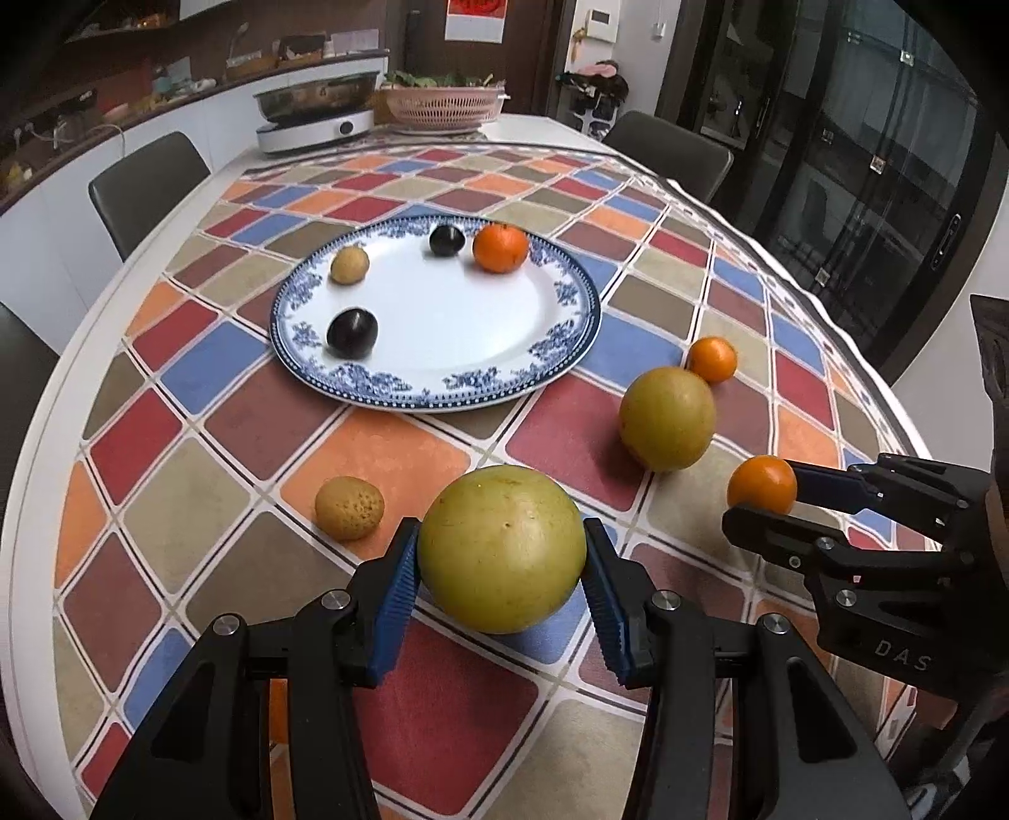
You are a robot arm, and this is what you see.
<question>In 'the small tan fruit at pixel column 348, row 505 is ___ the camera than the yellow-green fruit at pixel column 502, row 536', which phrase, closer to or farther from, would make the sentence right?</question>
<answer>farther from</answer>
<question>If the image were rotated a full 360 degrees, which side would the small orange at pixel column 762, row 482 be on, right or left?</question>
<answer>right</answer>
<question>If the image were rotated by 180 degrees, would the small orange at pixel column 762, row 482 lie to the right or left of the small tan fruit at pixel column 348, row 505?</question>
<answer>left</answer>
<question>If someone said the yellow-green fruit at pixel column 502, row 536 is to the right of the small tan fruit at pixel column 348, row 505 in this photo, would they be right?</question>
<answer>yes</answer>
